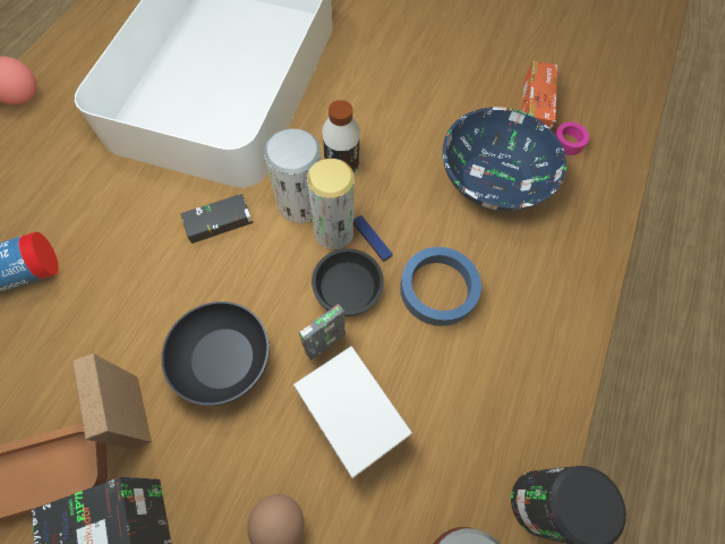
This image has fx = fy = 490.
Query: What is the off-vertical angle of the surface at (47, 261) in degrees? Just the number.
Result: 0
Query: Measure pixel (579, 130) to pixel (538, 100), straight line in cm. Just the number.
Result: 8
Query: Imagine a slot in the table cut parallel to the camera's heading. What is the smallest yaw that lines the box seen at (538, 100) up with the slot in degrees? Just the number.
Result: 8
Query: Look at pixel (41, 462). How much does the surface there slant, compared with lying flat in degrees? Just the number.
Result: 0
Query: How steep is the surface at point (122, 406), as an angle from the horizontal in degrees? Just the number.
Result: 90
